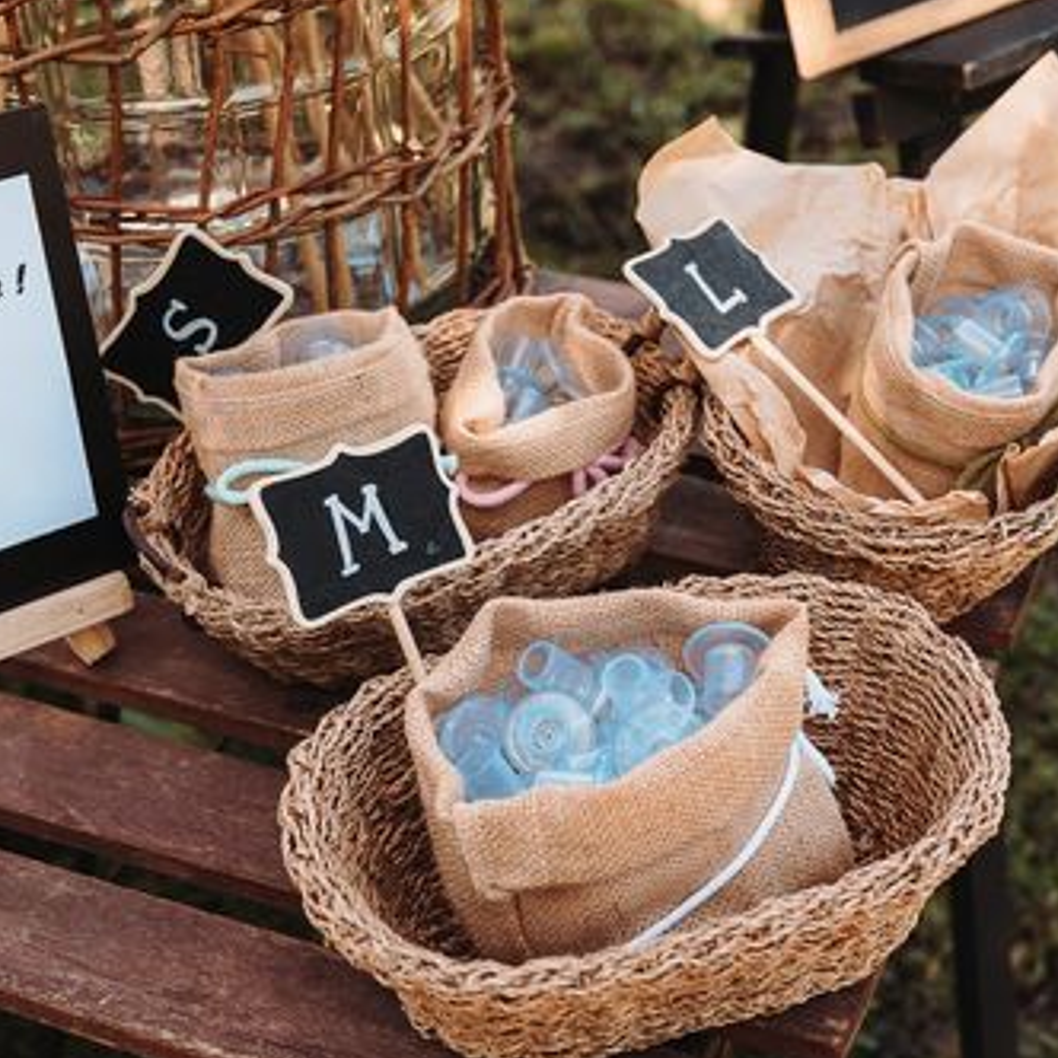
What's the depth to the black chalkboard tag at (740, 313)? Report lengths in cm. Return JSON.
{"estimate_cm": 118.2}
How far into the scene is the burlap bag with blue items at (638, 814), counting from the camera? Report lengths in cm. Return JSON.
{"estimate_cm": 100.7}
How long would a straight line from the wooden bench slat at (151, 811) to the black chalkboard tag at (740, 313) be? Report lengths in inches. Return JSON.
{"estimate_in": 11.0}
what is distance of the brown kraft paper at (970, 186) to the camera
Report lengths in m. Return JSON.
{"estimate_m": 1.261}
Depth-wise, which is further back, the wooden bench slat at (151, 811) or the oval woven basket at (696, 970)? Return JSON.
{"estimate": "wooden bench slat"}
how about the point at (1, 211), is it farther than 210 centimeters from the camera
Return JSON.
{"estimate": false}
